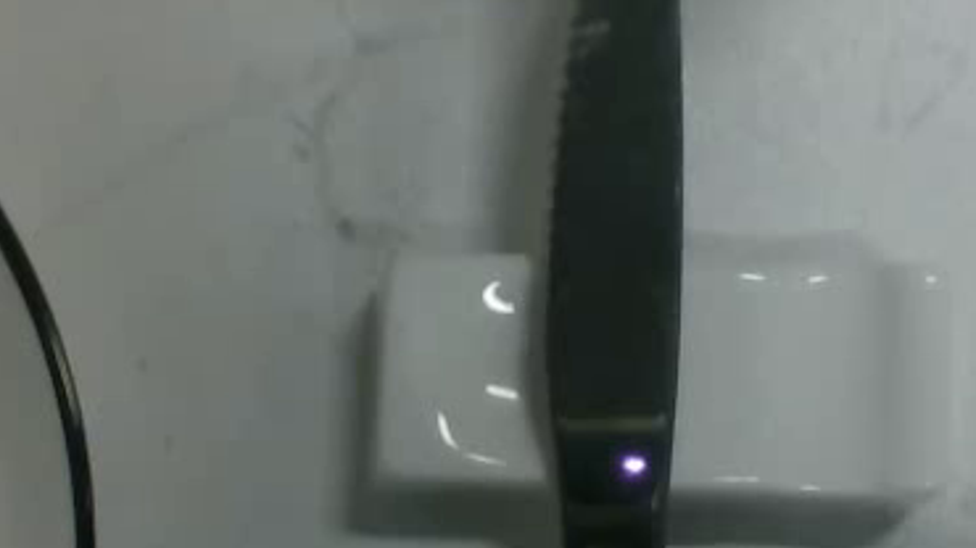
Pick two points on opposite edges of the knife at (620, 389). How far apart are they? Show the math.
Real span ≈ 1.6 cm
Endpoints: (547, 387), (676, 392)
Apparent span = √((676 − 547)² + (392 − 387)²) = 129 px
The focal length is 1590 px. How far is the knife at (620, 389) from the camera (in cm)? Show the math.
Distance from the camera = focal length × real span ÷ apparent span = 1590 × 1.6 ÷ 129 = 19.7 cm
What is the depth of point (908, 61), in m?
0.220
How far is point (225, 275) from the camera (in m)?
0.222
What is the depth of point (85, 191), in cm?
22.5
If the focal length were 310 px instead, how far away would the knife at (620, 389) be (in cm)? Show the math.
Distance from the camera = focal length × real span ÷ apparent span = 310 × 1.6 ÷ 129 = 3.8 cm
